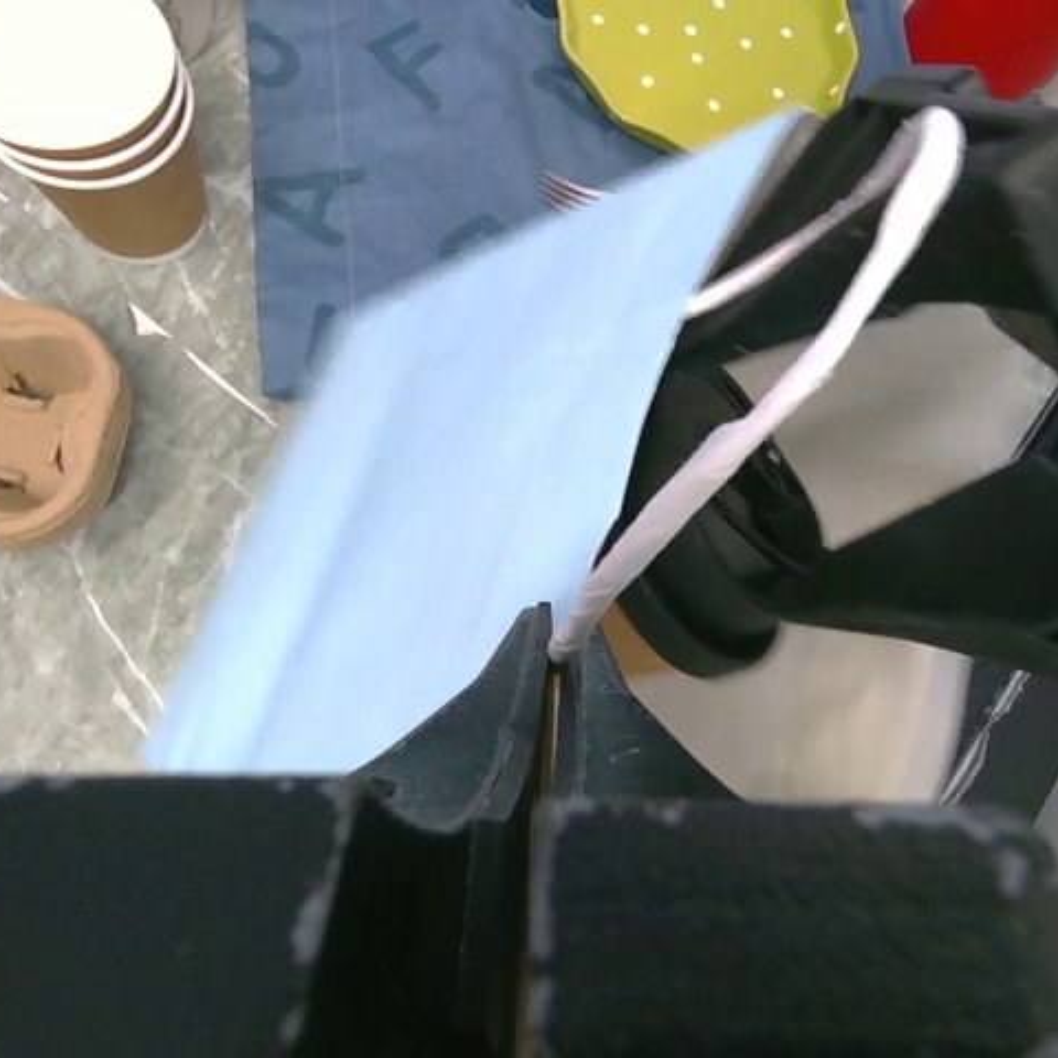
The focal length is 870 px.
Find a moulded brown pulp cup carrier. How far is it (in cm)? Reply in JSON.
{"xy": [14, 395], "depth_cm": 40.2}
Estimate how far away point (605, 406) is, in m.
0.18
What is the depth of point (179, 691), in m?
0.40
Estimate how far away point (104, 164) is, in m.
0.35
